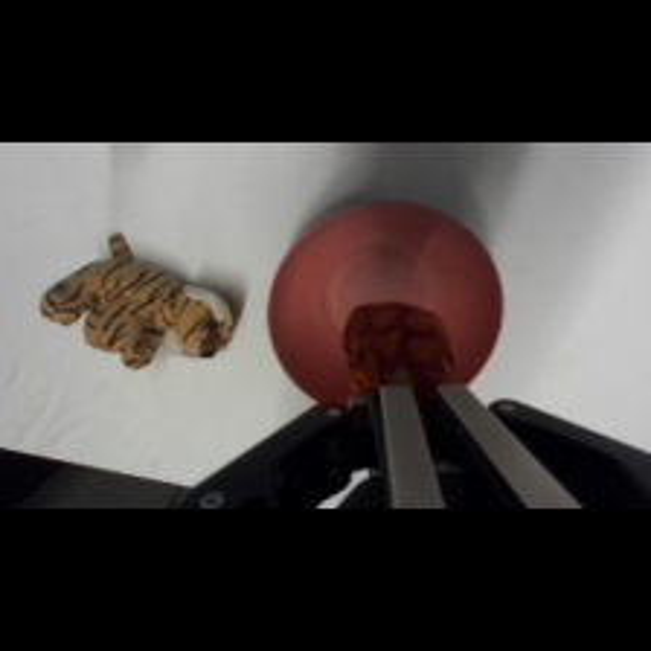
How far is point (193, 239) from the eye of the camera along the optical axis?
11.93 inches

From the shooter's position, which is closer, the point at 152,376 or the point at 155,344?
the point at 155,344

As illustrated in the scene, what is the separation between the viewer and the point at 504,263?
29.5 centimetres

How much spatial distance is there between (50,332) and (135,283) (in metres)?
0.145

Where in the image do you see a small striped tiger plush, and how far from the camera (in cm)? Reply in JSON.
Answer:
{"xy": [135, 309], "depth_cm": 26.6}

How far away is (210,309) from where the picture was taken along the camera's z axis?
281mm

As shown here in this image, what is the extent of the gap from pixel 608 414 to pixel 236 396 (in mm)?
364

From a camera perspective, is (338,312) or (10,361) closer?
(338,312)

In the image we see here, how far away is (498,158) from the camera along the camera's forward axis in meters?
0.267

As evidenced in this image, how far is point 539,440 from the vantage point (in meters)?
0.098

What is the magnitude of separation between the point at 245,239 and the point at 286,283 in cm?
6.7

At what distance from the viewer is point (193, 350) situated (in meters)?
0.286

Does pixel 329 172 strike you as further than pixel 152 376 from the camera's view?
No

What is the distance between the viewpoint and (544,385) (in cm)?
33.2

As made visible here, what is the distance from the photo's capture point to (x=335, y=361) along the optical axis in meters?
0.313

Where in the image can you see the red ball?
[396,341]

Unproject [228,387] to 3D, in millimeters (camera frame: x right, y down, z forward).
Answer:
(-99, 58, 354)

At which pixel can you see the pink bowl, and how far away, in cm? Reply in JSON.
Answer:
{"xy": [437, 254], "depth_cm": 27.6}

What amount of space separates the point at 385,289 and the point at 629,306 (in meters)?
0.209

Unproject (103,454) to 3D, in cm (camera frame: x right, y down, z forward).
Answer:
(-25.1, 14.1, 39.5)
